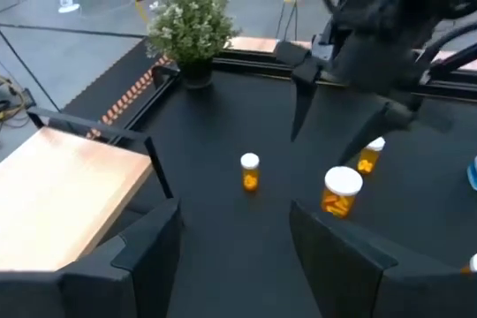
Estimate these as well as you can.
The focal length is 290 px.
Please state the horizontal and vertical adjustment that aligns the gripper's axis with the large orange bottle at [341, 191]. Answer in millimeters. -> Move the gripper 159 mm to the right and 104 mm down.
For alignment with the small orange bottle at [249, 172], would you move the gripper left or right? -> right
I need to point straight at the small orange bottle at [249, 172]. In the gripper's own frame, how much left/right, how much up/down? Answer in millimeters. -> To center the small orange bottle at [249, 172] on the tool axis, the gripper moves 52 mm to the right and 108 mm down.
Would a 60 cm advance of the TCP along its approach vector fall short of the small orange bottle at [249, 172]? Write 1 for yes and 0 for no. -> 0
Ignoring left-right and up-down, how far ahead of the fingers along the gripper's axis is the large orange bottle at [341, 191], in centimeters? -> Looks like 23.3 cm.
